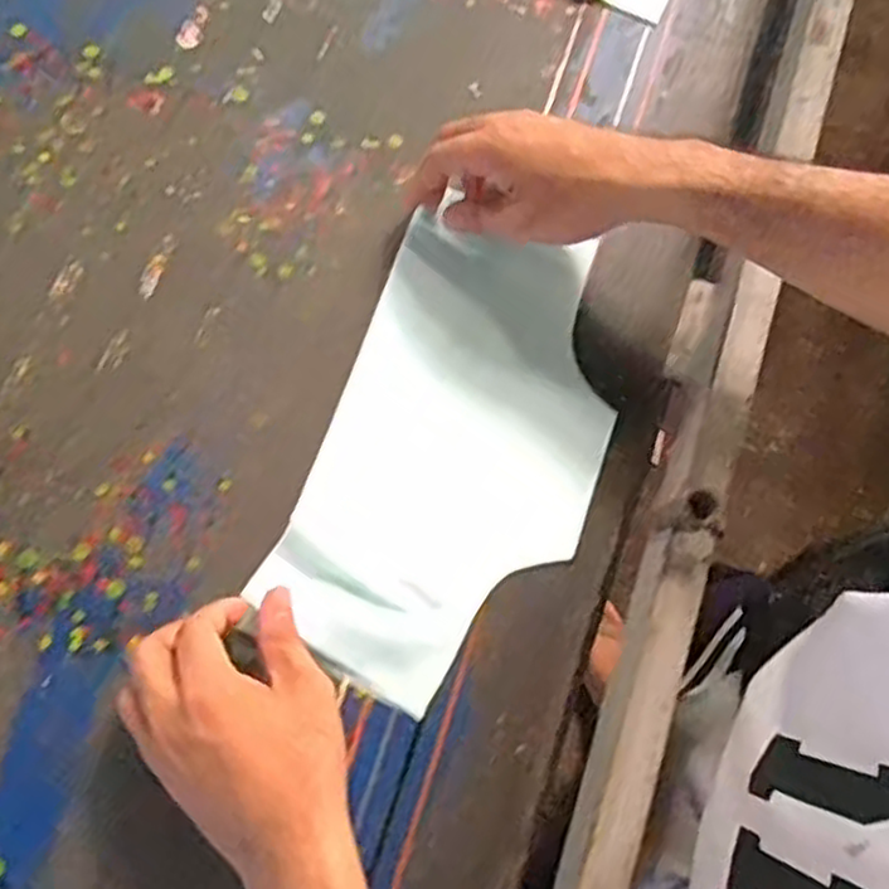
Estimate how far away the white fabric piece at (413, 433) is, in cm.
52.2
